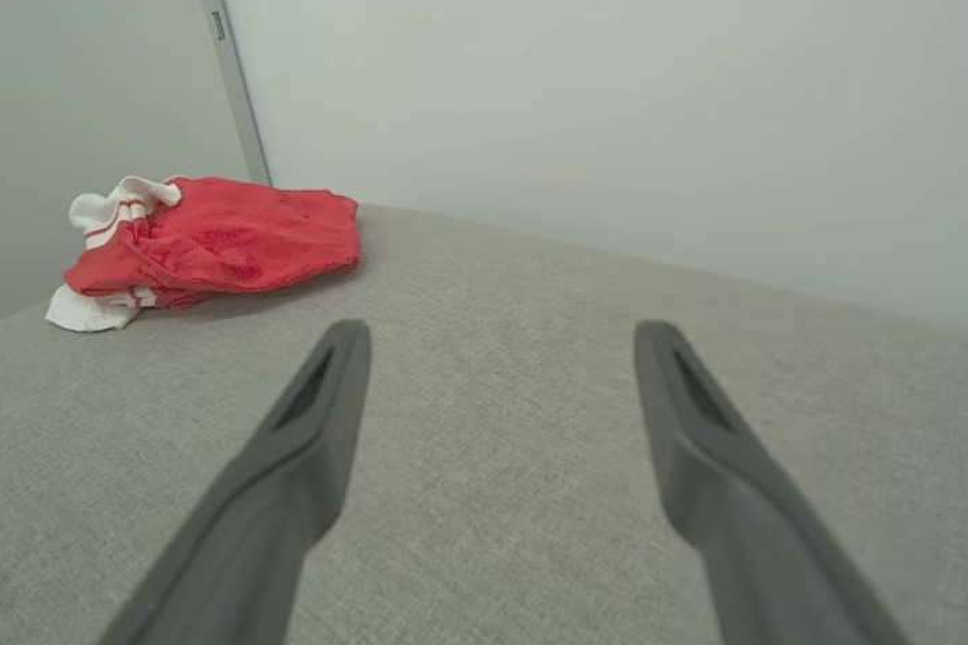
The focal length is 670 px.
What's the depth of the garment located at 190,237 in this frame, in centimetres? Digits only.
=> 42.6
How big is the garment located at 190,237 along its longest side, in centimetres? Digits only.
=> 19.7
